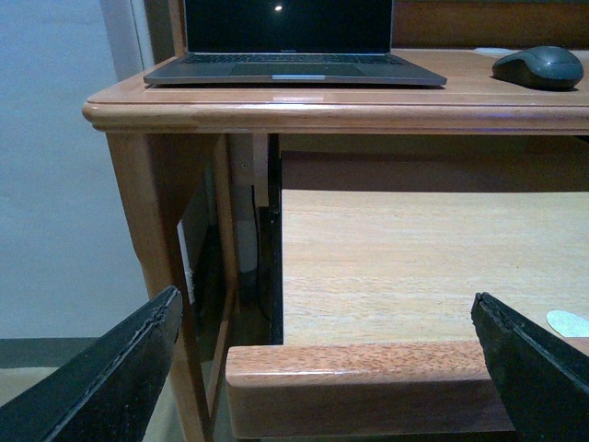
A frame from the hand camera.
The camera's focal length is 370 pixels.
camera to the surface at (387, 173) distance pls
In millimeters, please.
The camera is 366mm from the surface at (387, 173).
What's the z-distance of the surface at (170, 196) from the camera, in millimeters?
376mm.
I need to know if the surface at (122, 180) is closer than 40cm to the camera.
yes
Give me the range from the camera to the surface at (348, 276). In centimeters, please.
Its depth is about 22.9cm.
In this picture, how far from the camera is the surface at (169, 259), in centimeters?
It's 38.8cm away.
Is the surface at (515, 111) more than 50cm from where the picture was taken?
no
